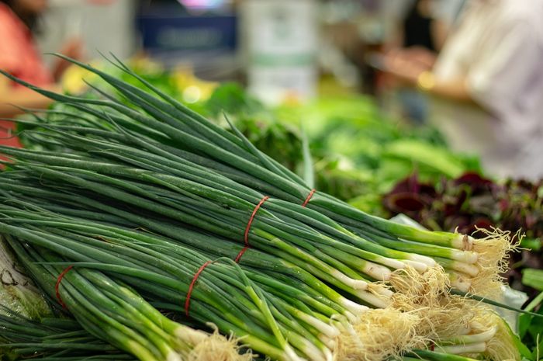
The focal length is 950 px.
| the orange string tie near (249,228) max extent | 67 mm |
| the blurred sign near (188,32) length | 329 mm |
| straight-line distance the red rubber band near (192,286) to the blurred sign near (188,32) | 2560 mm |
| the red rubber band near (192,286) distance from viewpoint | 834 mm |
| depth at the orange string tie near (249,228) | 878 mm |
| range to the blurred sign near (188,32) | 3313 mm |
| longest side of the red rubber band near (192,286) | 49 mm |
